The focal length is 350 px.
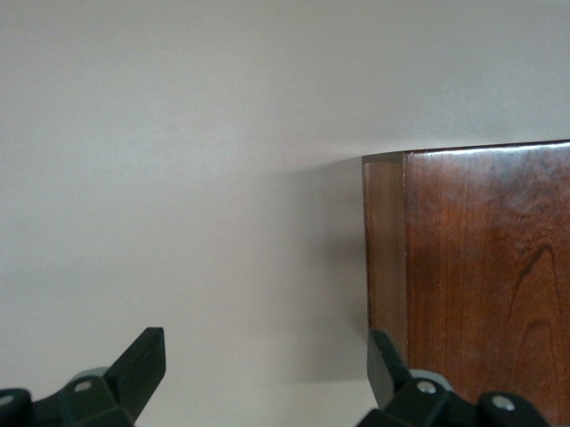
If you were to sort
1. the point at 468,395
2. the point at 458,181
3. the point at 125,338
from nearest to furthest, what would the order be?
the point at 458,181
the point at 468,395
the point at 125,338

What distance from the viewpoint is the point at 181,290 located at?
61.3cm

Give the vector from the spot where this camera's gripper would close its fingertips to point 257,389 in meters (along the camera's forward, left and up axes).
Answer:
(0.477, 0.046, -0.259)

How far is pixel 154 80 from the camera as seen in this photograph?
56.1cm

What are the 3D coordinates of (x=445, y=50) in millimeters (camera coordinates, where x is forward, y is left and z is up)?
(554, -256, 271)

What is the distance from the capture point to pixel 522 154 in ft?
1.205

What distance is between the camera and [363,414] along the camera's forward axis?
0.648 metres

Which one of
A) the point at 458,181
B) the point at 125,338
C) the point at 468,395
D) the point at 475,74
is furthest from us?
the point at 125,338

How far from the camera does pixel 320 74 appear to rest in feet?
1.836

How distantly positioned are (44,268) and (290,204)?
1.484ft

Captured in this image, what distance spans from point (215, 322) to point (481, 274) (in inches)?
17.30

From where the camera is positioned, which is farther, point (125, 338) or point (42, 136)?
point (125, 338)

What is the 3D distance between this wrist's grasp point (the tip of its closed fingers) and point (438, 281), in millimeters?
289

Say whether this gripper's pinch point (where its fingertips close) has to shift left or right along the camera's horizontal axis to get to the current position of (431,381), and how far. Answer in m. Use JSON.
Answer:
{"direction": "right", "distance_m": 0.063}

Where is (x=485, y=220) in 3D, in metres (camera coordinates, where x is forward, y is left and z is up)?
(0.378, -0.219, -0.003)

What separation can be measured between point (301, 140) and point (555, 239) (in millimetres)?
370

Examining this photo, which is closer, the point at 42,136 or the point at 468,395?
the point at 468,395

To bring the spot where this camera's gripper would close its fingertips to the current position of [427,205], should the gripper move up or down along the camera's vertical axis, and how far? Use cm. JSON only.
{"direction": "up", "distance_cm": 7.5}

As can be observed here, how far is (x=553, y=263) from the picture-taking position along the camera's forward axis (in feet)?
1.264

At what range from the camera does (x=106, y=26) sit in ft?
1.802

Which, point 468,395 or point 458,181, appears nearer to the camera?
point 458,181

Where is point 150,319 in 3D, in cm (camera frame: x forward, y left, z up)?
(62.1, 24.7, -18.6)

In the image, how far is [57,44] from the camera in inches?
21.78

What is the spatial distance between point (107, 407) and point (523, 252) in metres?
0.429

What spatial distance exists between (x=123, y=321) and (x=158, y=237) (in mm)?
172

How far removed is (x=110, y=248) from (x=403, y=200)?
0.497m

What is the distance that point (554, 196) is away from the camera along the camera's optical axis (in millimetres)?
374
